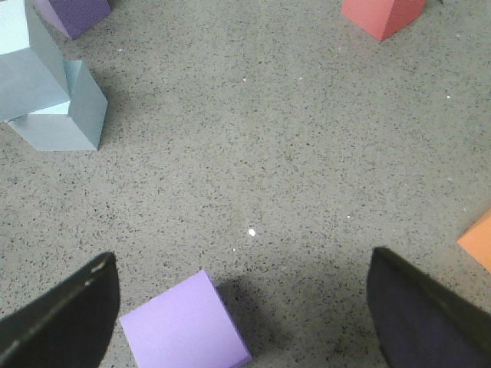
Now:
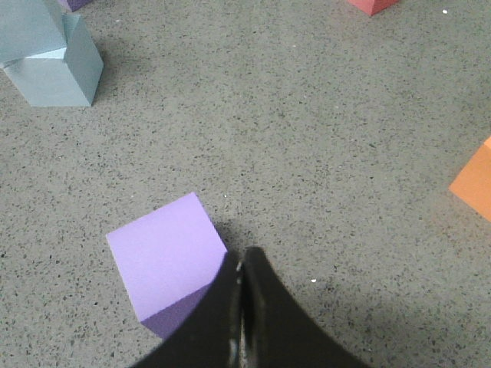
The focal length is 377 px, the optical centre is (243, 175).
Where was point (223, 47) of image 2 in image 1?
[228, 80]
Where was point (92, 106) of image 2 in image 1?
[98, 150]
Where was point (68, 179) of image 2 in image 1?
[79, 233]
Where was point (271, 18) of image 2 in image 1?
[276, 46]
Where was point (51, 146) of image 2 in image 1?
[59, 195]
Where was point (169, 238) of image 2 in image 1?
[181, 322]
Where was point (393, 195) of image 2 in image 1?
[401, 249]
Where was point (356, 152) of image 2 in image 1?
[364, 201]
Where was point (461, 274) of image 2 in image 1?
hidden
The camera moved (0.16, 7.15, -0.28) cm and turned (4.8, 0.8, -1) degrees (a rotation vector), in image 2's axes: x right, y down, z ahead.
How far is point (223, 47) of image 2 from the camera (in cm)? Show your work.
Same point in image 1: (228, 80)
Lens distortion: small
With the camera's turn undone = (228, 80) rotated by (-4.8, -0.8, 1) degrees = (224, 113)
Shift in y = 113 − 47 = 66 px
Pixels from centre = 113 − 175 = -62 px
Depth = (focal length × move down − pixels from centre × move ahead) / shift = (377 × 7.15 − (-62) × (-0.28)) / 66 = (2695.55 − 17.36) / 66 = 2678.19 / 66 = 40.6 cm
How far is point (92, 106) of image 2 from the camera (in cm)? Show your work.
Same point in image 1: (98, 150)
Lens distortion: small
With the camera's turn undone = (98, 150) rotated by (-4.8, -0.8, 1) degrees = (92, 179)
Shift in y = 179 − 106 = 73 px
Pixels from centre = 179 − 175 = 4 px
Depth = (focal length × move down − pixels from centre × move ahead) / shift = (377 × 7.15 − 4 × (-0.28)) / 73 = (2695.55 − (-1.12)) / 73 = 2696.67 / 73 = 36.9 cm
